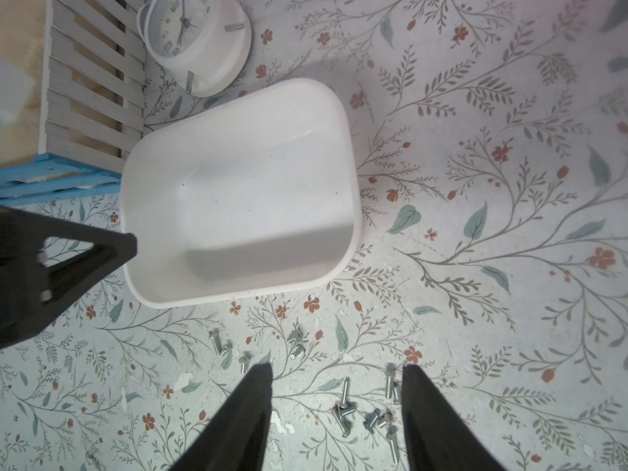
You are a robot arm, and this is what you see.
- fingertip-nearest of the round white clock seen at (195,35), the screw seen at (344,426): The screw
